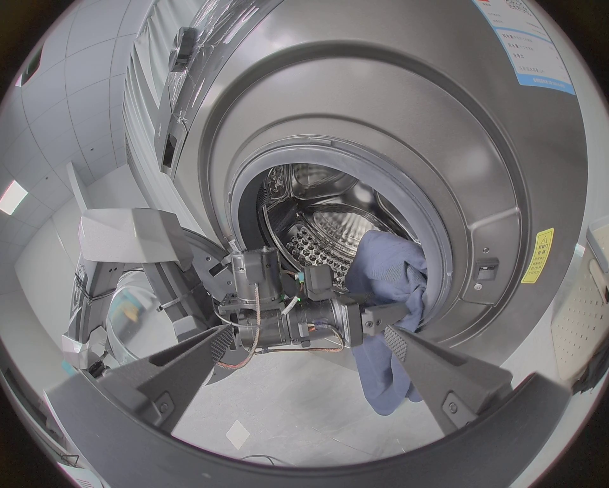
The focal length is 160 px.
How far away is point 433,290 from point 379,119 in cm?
16.0

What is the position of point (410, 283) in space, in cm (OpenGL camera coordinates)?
(12.7, -4.8, -17.3)

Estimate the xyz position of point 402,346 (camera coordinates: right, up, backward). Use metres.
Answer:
(0.053, -0.056, -0.072)

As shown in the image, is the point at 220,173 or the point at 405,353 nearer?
the point at 405,353

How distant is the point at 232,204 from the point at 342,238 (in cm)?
39.0

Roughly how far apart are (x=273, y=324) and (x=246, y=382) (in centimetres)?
66.8

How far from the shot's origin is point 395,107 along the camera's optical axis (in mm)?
77

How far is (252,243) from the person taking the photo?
0.306 metres

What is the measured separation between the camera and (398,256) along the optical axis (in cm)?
18.2

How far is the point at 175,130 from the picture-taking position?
7.11 inches

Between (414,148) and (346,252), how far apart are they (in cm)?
47.0

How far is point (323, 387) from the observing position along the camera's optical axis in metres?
0.441

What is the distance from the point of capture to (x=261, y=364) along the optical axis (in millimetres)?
613

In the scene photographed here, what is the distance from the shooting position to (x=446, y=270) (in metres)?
0.117

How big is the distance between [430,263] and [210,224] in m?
0.364

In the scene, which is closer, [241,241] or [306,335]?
[306,335]

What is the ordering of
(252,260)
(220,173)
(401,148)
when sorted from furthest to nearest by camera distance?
(220,173), (252,260), (401,148)

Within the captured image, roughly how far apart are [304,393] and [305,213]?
63.4 centimetres

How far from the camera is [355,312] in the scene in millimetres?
162

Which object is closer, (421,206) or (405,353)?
(405,353)

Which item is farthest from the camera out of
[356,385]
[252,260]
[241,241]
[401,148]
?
[356,385]

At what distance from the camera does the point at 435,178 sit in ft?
0.299

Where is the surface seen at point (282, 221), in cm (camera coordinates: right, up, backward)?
(-6.8, 6.4, -48.7)
